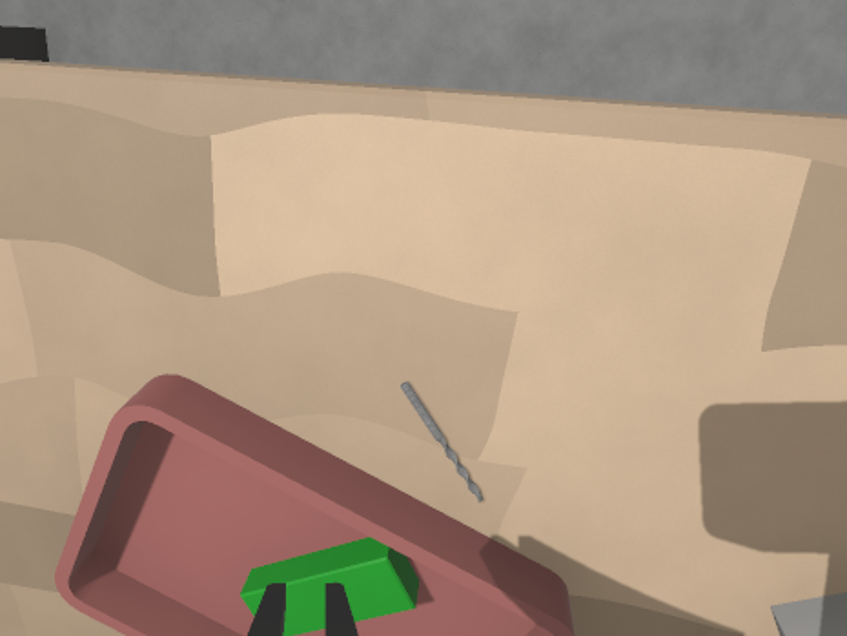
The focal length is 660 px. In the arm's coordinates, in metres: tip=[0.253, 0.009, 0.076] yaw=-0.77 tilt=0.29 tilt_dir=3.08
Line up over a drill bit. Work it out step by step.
Drill bit: pixel (439, 436)
Spot straight below the gripper: (383, 360)
Offset right in the image ≈ 0.022 m
Offset up in the image ≈ -0.027 m
Image right, in the arm's axes = (cos(yaw), sin(yaw)) = (cos(-0.77), sin(-0.77)) = (0.718, -0.696)
Image up, in the arm's axes = (-sin(yaw), cos(yaw)) = (0.696, 0.718)
Move = offset right × image right + offset up × image up = 0.022 × (0.718, -0.696) + (-0.027) × (0.696, 0.718) = (-0.003, -0.035) m
Goal = tip + move = (0.253, 0.009) + (-0.003, -0.035) = (0.250, -0.026) m
Length of the move = √((-0.003)² + (-0.035)²) = 0.035 m
Lined up before moving (within 0.02 m)? 0.035 ≥ 0.02, so no
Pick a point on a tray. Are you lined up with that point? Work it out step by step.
Tray: pixel (223, 523)
Spot straight below the gripper: (383, 360)
Offset right in the image ≈ -0.067 m
Offset up in the image ≈ -0.085 m
Image right, in the arm's axes = (cos(yaw), sin(yaw)) = (cos(-0.77), sin(-0.77)) = (0.718, -0.696)
Image up, in the arm's axes = (-sin(yaw), cos(yaw)) = (0.696, 0.718)
Move = offset right × image right + offset up × image up = -0.067 × (0.718, -0.696) + (-0.085) × (0.696, 0.718) = (-0.107, -0.014) m
Goal = tip + move = (0.253, 0.009) + (-0.107, -0.014) = (0.146, -0.005) m
Length of the move = √((-0.107)² + (-0.014)²) = 0.108 m
Lined up (within 0.02 m)? 0.108 ≥ 0.02, so no
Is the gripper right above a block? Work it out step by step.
Block: pixel (350, 564)
Spot straight below the gripper: (383, 360)
Offset right in the image ≈ -0.008 m
Offset up in the image ≈ -0.082 m
Image right, in the arm's axes = (cos(yaw), sin(yaw)) = (cos(-0.77), sin(-0.77)) = (0.718, -0.696)
Image up, in the arm's axes = (-sin(yaw), cos(yaw)) = (0.696, 0.718)
Move = offset right × image right + offset up × image up = -0.008 × (0.718, -0.696) + (-0.082) × (0.696, 0.718) = (-0.063, -0.053) m
Goal = tip + move = (0.253, 0.009) + (-0.063, -0.053) = (0.190, -0.044) m
Length of the move = √((-0.063)² + (-0.053)²) = 0.082 m
Lined up (within 0.02 m)? 0.082 ≥ 0.02, so no
